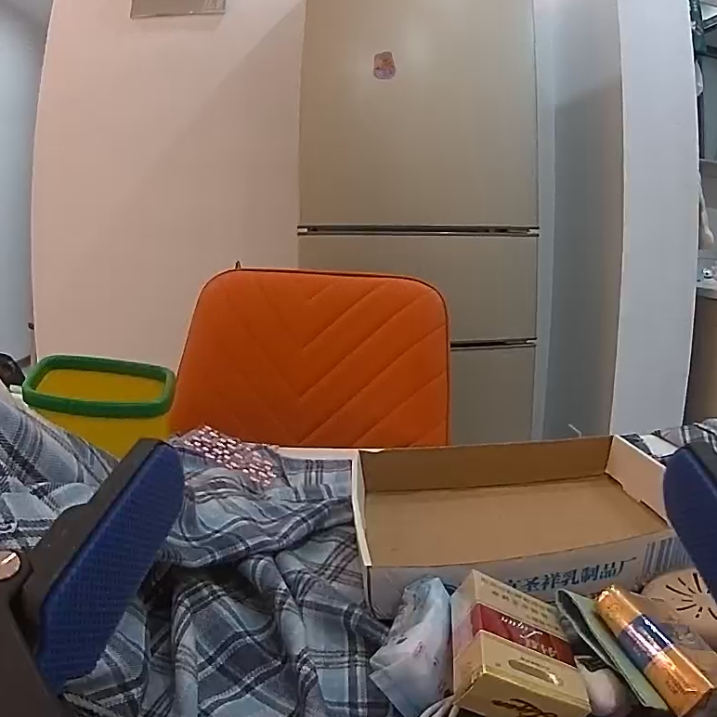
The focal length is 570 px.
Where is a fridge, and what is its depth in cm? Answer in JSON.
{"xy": [419, 16], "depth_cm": 114.6}
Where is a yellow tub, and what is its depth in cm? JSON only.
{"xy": [114, 402], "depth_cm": 40.5}
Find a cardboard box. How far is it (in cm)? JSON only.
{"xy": [516, 674], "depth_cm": 18.5}
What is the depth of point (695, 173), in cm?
135.0
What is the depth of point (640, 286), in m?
1.349
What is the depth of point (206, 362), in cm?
68.9
